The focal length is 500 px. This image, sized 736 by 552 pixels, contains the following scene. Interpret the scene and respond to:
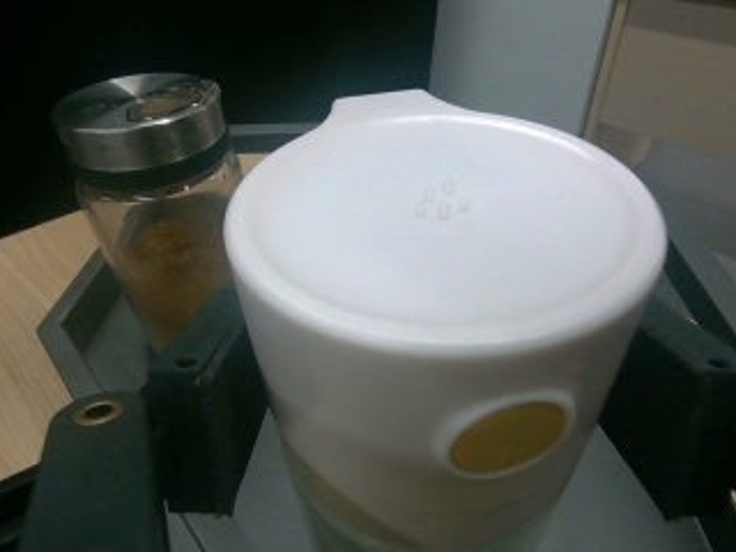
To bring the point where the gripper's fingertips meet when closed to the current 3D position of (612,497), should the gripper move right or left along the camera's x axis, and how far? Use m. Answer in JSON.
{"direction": "right", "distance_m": 0.075}

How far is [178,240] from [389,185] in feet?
0.423

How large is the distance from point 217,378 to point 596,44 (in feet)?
4.466

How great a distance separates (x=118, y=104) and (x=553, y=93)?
1339 mm

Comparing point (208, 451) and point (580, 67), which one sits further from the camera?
point (580, 67)

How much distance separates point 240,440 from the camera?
0.259 feet

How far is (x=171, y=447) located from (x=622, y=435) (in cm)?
7.1

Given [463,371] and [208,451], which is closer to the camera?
[463,371]

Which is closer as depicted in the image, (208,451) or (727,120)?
(208,451)

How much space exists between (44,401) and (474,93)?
4.499 ft

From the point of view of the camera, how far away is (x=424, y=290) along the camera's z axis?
5.3 centimetres

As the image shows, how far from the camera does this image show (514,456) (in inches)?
2.41

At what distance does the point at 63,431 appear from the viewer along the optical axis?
0.203 feet

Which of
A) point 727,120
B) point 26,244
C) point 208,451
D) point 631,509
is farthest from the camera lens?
point 727,120

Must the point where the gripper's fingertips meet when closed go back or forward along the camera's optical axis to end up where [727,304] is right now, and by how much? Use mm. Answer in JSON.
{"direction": "forward", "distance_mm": 49}

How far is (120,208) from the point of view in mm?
167

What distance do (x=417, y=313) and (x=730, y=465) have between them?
2.16 inches

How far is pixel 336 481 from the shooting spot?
0.071 metres

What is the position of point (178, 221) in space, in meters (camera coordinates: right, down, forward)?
(-0.065, -0.019, 0.174)

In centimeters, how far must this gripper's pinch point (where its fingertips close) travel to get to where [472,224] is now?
5.3

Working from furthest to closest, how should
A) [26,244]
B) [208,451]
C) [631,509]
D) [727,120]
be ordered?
[727,120]
[26,244]
[631,509]
[208,451]

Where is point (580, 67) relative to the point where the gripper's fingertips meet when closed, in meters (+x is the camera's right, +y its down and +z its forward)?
(0.518, -0.524, 1.111)

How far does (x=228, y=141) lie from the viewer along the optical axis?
180 millimetres

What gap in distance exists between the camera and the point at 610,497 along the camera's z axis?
6.86 inches

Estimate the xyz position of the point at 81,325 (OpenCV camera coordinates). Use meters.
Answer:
(-0.125, 0.022, 0.221)

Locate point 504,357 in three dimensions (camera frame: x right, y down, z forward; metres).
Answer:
(0.014, 0.008, 0.049)

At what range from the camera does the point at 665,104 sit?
3.819 feet
